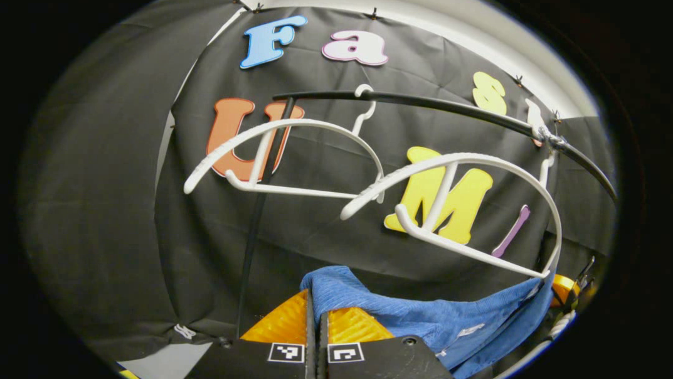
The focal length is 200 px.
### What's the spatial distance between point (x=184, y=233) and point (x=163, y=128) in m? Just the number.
0.442

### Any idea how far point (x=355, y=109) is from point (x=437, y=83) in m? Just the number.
0.328

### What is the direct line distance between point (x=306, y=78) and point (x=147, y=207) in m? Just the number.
0.715

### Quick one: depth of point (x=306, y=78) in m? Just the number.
0.535

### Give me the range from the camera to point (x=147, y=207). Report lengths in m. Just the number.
0.444

